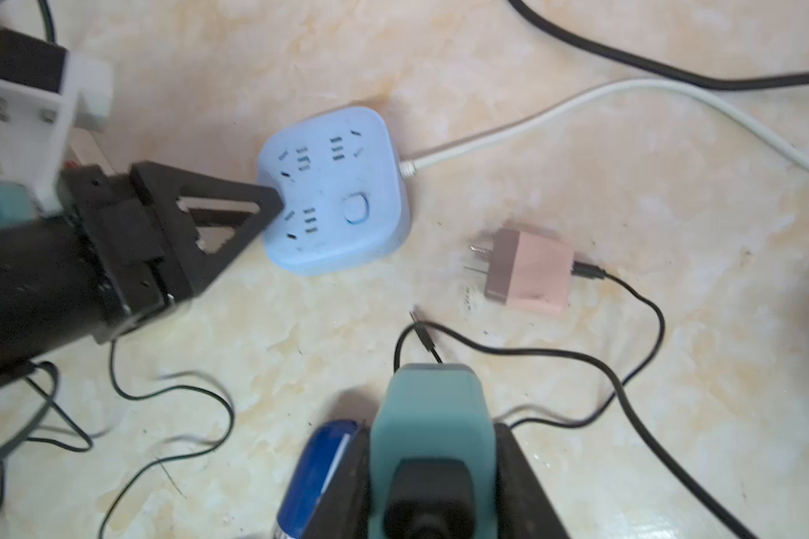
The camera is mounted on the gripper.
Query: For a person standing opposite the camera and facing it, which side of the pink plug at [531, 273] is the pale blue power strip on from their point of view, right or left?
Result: Right.
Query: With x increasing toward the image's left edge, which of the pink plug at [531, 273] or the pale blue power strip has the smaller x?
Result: The pink plug.
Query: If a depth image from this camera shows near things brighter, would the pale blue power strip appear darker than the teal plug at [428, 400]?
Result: Yes.
